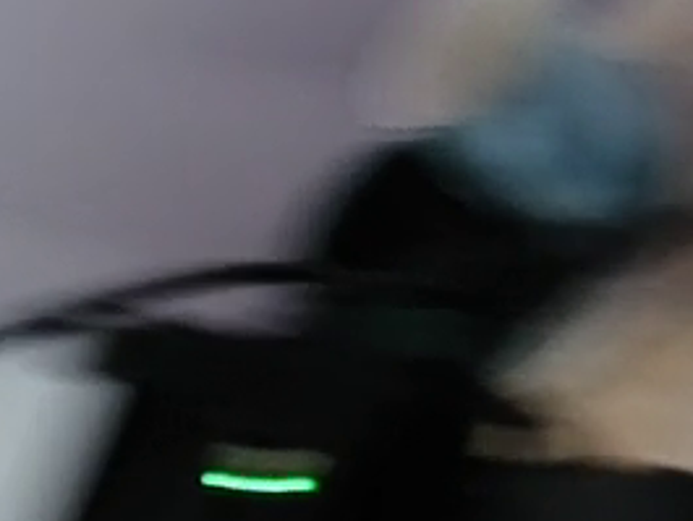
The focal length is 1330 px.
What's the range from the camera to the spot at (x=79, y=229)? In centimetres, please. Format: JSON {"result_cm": 70.2}
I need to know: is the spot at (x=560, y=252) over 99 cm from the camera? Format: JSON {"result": false}
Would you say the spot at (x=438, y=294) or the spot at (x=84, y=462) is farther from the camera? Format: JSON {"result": "spot at (x=438, y=294)"}
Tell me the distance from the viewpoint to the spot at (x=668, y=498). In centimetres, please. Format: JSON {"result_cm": 18.6}
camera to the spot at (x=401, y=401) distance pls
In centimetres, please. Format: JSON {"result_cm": 24.8}
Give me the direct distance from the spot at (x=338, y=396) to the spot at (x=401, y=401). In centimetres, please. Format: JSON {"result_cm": 1.3}
